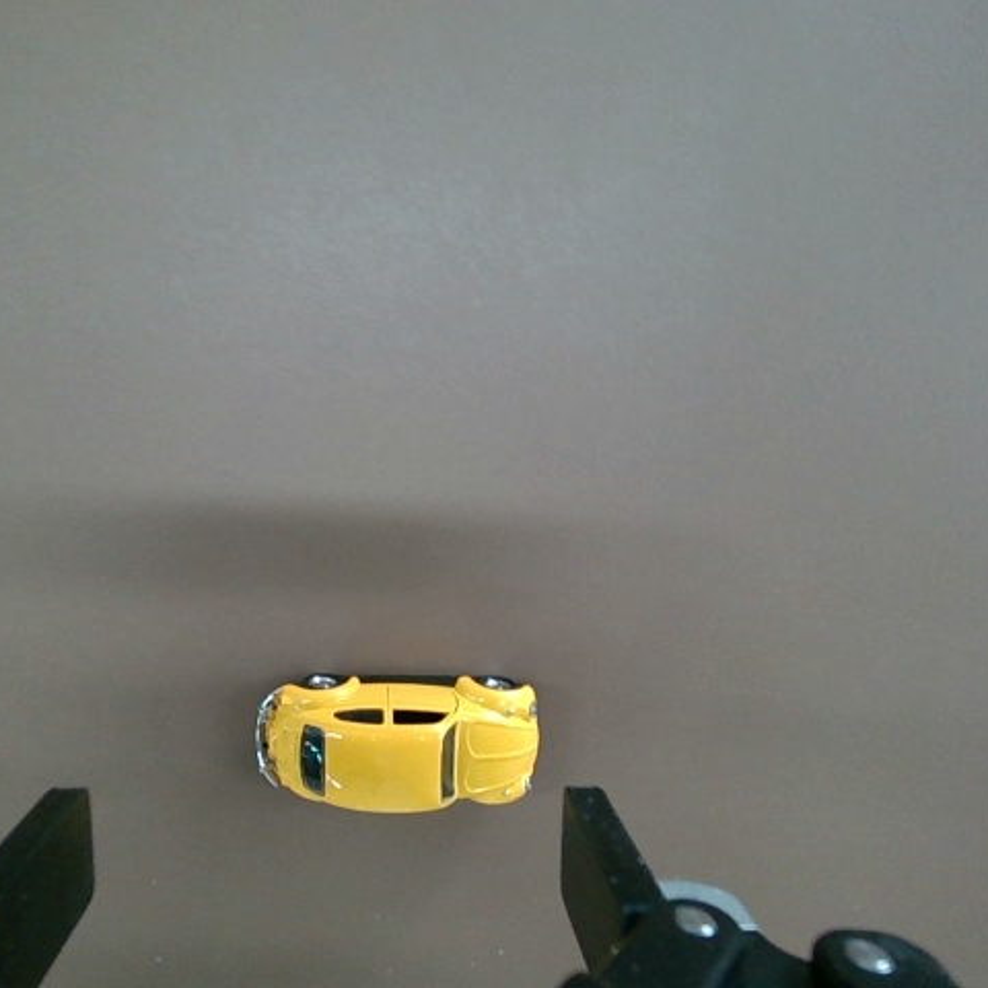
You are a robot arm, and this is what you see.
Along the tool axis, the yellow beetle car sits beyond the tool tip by twelve centimetres.
